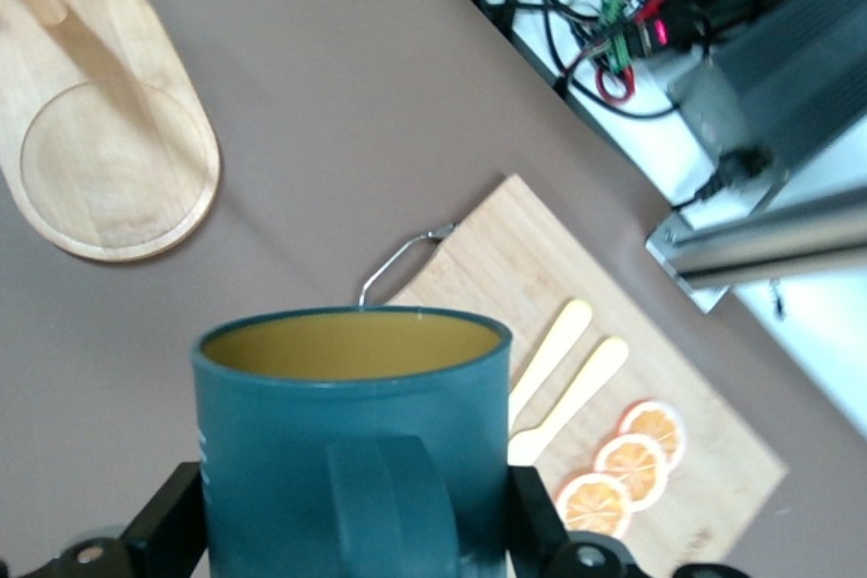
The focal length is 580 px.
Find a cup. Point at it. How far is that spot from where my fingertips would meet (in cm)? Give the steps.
Where the fingertips would meet: pixel (357, 505), depth ≈ 16.4 cm
Cup: pixel (354, 467), depth ≈ 10.3 cm
Ahead = object depth - fingertip depth = 10.3 - 16.4 = -6.1 cm
Right of the fingertips ≈ 0.3 cm
Down from the fingertips ≈ -3.0 cm
Distance = √(ahead² + right² + down²) = √((-6.1)² + 0.3² + (-3.0)²) = 6.8 cm
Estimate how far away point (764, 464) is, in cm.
46.2
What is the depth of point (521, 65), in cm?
47.4
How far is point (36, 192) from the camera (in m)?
0.384
